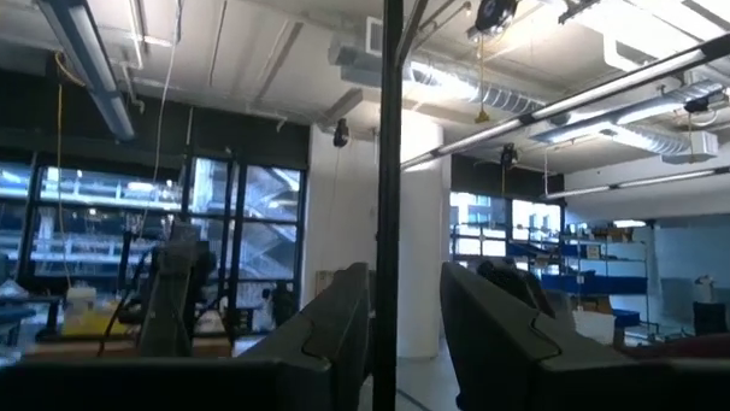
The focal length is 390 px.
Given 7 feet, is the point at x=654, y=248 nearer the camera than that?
no
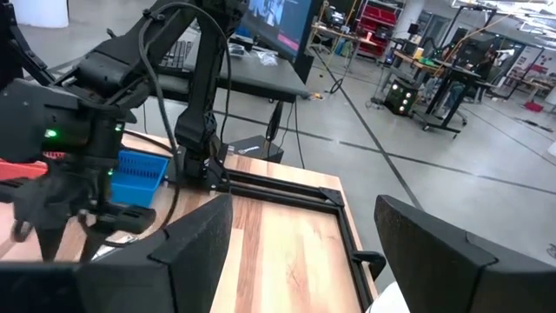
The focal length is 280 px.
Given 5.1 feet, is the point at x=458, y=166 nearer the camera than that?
no
